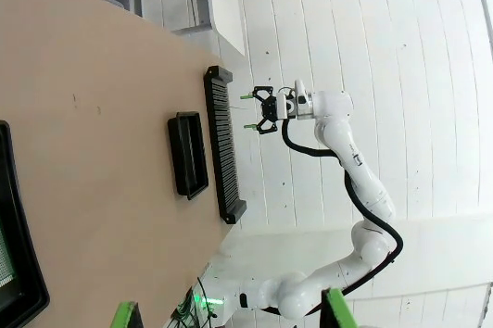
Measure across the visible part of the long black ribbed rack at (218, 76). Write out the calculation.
Physical span ≈ 48.0 cm
Edges: (216, 65), (233, 223)
Apparent span = √((233 - 216)² + (223 - 65)²) = 159 px
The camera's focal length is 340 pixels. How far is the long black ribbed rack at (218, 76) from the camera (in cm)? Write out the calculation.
Depth = focal length × physical span / apparent span = 340 × 48.0 / 159 = 102.6 cm
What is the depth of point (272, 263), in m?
2.247
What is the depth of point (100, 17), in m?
0.438
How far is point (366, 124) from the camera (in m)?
1.916
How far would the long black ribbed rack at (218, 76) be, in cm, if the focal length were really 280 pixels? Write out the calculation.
Depth = focal length × physical span / apparent span = 280 × 48.0 / 159 = 84.5 cm
